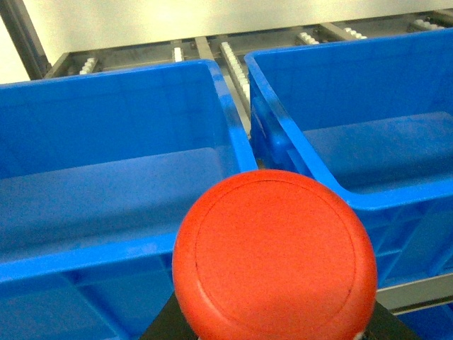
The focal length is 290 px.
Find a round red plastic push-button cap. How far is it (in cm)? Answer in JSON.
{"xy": [274, 256], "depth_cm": 6.6}
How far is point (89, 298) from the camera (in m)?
0.206
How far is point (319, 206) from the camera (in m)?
0.068
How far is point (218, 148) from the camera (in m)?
0.460
